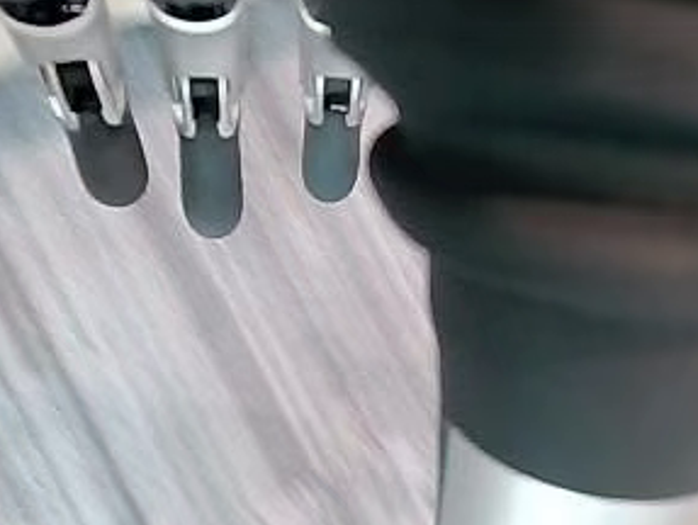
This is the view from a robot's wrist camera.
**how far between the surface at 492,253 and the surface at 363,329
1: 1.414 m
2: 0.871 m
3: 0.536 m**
3

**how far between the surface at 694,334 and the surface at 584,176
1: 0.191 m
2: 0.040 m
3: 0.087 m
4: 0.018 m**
4

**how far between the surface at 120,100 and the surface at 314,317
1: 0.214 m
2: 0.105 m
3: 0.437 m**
3

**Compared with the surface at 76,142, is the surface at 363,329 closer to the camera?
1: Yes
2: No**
2

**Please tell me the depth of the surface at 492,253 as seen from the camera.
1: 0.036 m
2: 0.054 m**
2

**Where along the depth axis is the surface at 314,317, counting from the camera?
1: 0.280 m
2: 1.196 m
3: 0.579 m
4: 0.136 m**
3

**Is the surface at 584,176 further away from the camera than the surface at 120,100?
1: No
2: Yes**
1

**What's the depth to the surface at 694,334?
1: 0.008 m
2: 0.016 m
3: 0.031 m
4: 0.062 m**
4

